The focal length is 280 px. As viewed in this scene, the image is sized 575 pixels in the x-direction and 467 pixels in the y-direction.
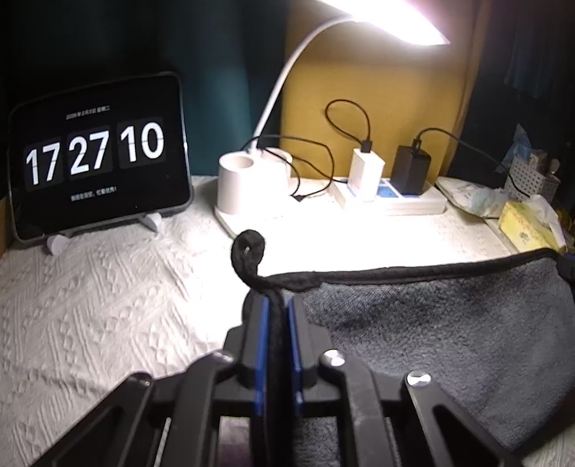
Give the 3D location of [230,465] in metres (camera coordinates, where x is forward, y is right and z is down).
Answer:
(0.126, -0.035, 0.149)

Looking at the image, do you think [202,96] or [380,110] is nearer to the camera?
[202,96]

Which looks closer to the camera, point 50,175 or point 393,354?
point 393,354

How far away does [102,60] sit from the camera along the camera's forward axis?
257mm

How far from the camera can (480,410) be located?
0.304ft

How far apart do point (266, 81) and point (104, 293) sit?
328mm

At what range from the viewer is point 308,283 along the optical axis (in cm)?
13.8

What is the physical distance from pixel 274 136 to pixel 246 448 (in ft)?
1.246

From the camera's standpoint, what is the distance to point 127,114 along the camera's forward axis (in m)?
0.277

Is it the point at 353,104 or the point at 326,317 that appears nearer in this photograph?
the point at 326,317

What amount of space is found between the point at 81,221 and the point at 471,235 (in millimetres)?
559

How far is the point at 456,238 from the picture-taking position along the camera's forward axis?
0.359 metres

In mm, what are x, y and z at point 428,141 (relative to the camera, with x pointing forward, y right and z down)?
(389, 232, -150)

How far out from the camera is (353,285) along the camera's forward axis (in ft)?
0.461

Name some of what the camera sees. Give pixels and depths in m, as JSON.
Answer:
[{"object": "white stand", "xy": [154, 223], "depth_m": 0.299}, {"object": "white textured tablecloth", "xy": [99, 297], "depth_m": 0.213}, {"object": "white gooseneck desk lamp", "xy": [277, 82], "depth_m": 0.274}]

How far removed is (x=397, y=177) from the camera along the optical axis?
0.394 m

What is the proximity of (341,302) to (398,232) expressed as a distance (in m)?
0.255

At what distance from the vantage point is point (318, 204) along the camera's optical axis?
38.5 centimetres
